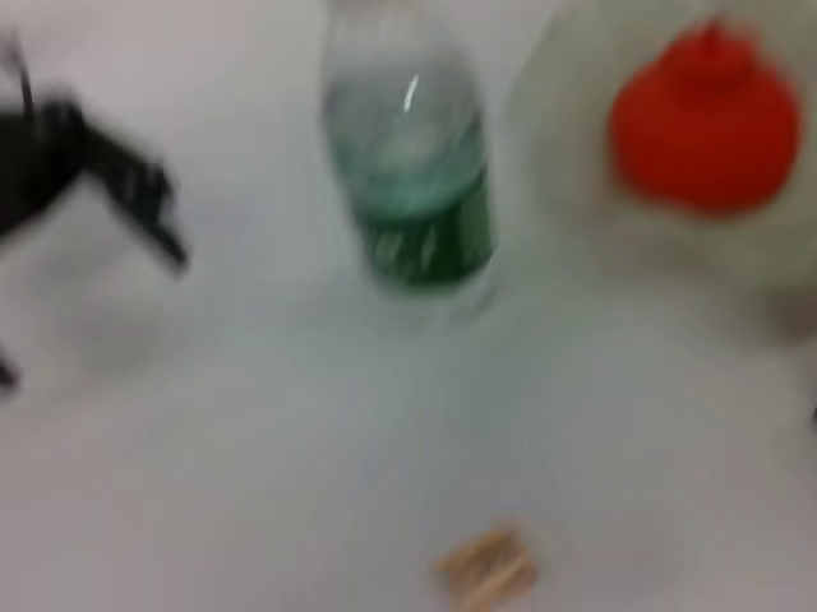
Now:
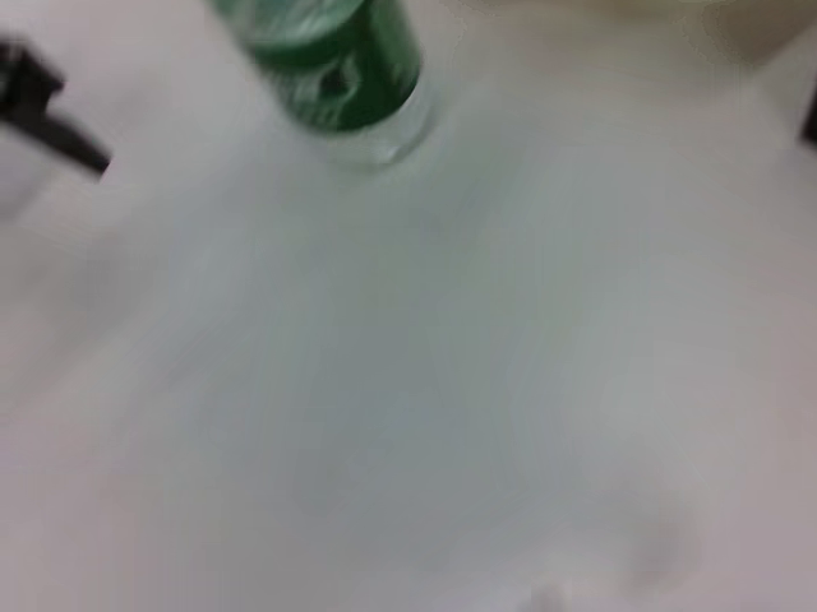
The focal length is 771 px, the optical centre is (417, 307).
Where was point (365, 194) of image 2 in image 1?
[411, 349]
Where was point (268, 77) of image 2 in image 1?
[359, 231]
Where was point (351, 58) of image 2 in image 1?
[434, 233]
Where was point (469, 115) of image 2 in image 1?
[522, 309]
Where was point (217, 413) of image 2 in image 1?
[215, 505]
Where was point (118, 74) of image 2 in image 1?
[238, 189]
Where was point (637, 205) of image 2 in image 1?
[650, 434]
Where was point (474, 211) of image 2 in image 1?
[502, 393]
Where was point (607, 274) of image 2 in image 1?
[606, 488]
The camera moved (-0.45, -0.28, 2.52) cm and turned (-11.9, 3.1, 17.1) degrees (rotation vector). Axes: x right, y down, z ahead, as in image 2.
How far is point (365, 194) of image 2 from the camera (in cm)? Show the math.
In image 1: (411, 349)
Lens distortion: small
Corrected for the turn = (411, 349) rotated by (11.9, -3.1, -17.1) degrees = (358, 196)
Parallax in x = 358 - 365 = -7 px, too small to triangulate
Depth by eye ~ 31.0 cm
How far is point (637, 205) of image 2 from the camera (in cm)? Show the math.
In image 1: (650, 434)
Lens distortion: small
Corrected for the turn = (650, 434) rotated by (11.9, -3.1, -17.1) degrees = (608, 208)
Parallax in x = 608 - 637 = -29 px
Pixels from centre = 608 - 417 = 191 px
Depth = (focal length * move right - pixels from centre * move ahead) / parallax = (771 * (-0.45) - 191 * 2.52) / (-29) = (-346.95 - 481.32) / (-29) = -828.27 / (-29) = 28.6 cm
